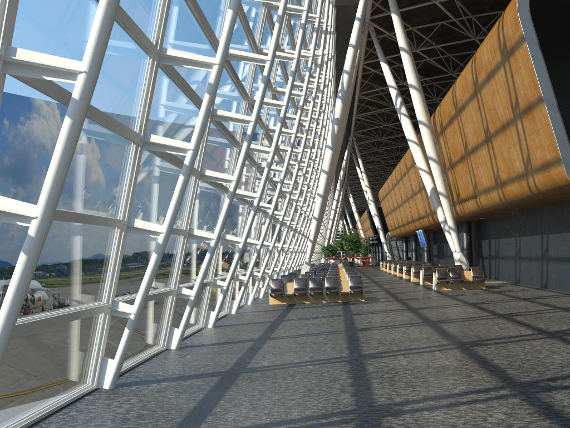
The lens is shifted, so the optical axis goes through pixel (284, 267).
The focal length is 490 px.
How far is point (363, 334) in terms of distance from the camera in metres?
9.86

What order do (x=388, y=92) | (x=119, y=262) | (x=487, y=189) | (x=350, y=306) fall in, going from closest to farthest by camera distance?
1. (x=119, y=262)
2. (x=350, y=306)
3. (x=487, y=189)
4. (x=388, y=92)

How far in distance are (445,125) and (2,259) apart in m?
20.3

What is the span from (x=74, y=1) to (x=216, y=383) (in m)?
4.57

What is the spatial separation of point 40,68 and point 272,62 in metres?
5.85

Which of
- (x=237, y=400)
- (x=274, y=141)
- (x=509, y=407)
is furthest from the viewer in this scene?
(x=274, y=141)

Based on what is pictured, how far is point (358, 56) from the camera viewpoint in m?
27.2

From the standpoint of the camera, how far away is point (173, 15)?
6.71 metres

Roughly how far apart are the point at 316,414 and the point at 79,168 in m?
3.59

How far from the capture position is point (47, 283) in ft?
16.6

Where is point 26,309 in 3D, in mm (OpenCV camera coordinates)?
(-2526, 413, 4806)

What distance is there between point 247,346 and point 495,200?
41.9 ft

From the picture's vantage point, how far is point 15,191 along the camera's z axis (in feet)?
14.0

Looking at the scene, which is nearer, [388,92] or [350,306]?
[350,306]

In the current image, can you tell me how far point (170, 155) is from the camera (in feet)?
24.4

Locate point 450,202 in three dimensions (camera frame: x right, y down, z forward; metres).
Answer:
(7.85, -3.09, 23.25)

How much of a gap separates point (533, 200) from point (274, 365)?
12.0 m

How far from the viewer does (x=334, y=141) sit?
2295 cm

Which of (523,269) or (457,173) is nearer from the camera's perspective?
(523,269)

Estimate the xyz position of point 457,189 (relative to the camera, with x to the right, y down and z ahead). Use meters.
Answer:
(7.81, -3.53, 22.18)

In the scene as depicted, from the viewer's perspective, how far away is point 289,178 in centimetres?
2241

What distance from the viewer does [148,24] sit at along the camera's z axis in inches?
239

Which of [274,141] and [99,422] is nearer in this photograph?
[99,422]
